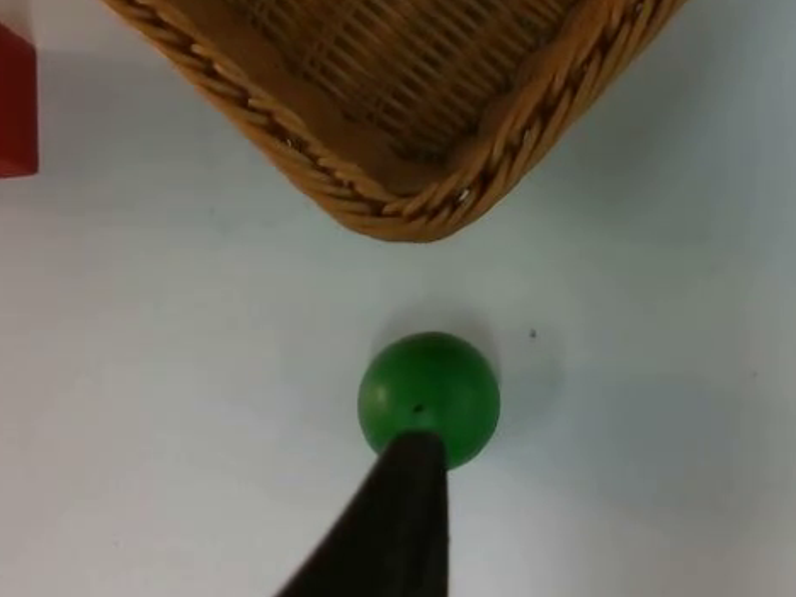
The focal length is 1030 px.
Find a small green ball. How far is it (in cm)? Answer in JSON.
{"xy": [429, 398], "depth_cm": 30.2}
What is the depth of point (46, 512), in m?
0.343
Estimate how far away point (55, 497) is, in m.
0.343
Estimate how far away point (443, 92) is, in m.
0.344
